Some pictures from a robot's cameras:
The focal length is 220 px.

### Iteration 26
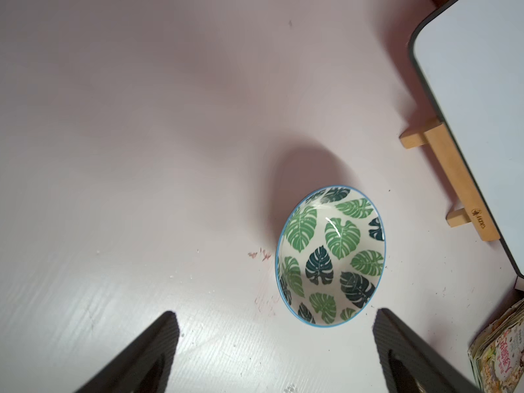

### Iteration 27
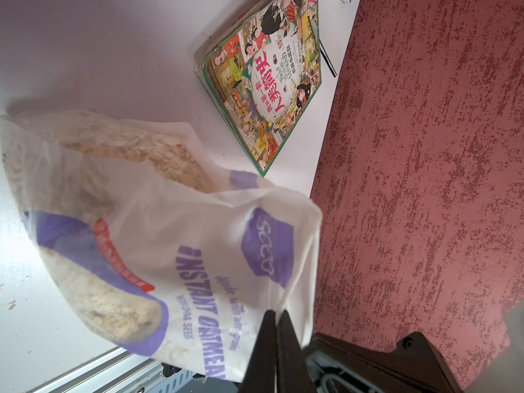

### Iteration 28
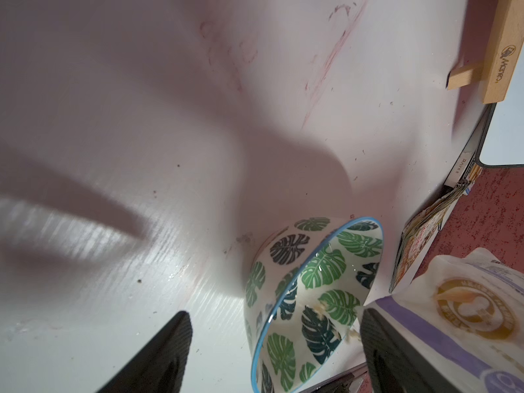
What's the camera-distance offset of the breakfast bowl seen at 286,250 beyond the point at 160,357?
45 mm.
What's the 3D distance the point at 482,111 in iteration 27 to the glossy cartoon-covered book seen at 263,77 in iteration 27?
428 mm.
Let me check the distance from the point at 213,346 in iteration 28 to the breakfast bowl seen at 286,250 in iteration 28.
104 mm.
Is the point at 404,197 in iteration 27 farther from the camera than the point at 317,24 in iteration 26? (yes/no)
Yes.
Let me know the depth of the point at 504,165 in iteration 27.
376 mm.
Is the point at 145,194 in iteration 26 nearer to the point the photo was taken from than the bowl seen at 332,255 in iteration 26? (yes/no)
Yes.
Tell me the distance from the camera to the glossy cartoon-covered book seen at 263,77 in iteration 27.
304 mm.
